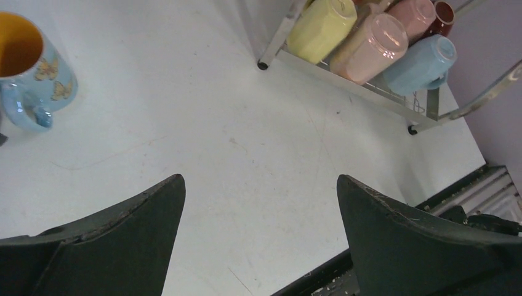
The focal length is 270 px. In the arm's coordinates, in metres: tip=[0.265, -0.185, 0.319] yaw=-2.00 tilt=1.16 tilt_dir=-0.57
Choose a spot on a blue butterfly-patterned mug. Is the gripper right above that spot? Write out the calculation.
Blue butterfly-patterned mug: pixel (39, 84)
Where the gripper would land: (203, 205)
Error right in the picture ≈ -0.215 m
Error up in the picture ≈ 0.137 m
Picture right, in the arm's axes = (cos(yaw), sin(yaw)) = (cos(-2.00), sin(-2.00)) = (-0.416, -0.909)
Picture up, in the arm's axes = (-sin(yaw), cos(yaw)) = (0.909, -0.416)
Move = error right × picture right + error up × picture up = -0.215 × (-0.416, -0.909) + 0.137 × (0.909, -0.416) = (0.214, 0.138) m
New position = tip + move = (0.265, -0.185) + (0.214, 0.138) = (0.479, -0.047) m
Distance to move = √(0.214² + 0.138²) = 0.255 m
Lined up (within 0.02 m)? 0.255 ≥ 0.02, so no
